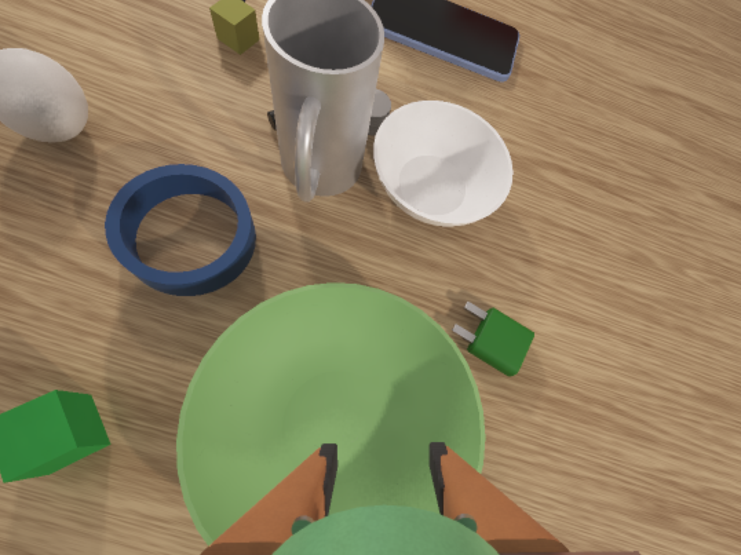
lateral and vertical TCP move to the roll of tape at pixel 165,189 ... 6.3 inches left and 4.8 inches up.
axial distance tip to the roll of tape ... 6.2 inches.
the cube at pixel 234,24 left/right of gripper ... Left.
